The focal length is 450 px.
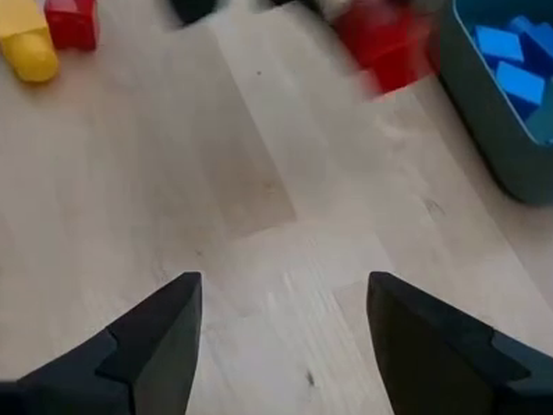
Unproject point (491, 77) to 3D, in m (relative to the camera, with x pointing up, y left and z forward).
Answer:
(0.091, -0.150, 0.327)

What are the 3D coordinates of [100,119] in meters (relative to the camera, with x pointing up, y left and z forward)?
(0.060, 0.118, 0.295)

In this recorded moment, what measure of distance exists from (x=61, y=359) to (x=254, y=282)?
209 mm

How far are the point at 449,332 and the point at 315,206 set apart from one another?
23.0 centimetres

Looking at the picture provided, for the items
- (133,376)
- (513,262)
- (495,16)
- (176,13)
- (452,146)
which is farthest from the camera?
(495,16)

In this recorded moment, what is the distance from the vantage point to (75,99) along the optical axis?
0.973ft

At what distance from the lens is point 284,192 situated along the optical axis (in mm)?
303

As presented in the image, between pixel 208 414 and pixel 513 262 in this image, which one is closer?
pixel 208 414

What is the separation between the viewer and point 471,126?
0.36 metres

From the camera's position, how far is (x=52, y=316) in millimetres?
232

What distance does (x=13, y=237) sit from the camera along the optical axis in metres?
0.25

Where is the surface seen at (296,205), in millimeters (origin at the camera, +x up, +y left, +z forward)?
(1, -12, 301)

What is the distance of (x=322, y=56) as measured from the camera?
370mm

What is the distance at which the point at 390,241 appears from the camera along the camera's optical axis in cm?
30.6

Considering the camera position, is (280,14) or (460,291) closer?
(460,291)

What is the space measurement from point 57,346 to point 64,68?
191mm

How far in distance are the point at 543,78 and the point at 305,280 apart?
28.4cm

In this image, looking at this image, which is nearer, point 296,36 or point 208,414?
point 208,414

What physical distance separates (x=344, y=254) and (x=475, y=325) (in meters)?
0.21

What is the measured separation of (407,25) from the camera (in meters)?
0.23

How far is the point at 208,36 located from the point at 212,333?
229 millimetres

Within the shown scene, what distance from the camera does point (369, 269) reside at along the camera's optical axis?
292mm

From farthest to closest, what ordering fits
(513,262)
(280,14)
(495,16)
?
(495,16)
(280,14)
(513,262)
